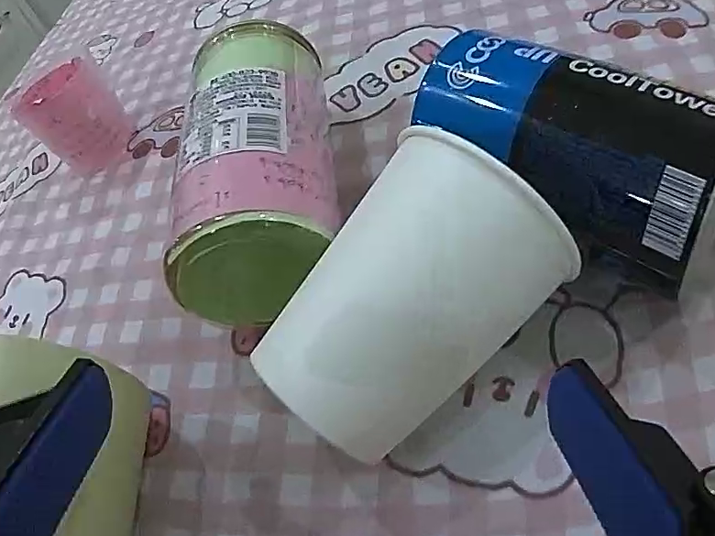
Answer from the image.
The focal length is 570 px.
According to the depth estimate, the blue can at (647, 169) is 137 millimetres from the camera.
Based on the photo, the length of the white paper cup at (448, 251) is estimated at 87 millimetres.
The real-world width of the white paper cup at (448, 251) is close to 57 millimetres.
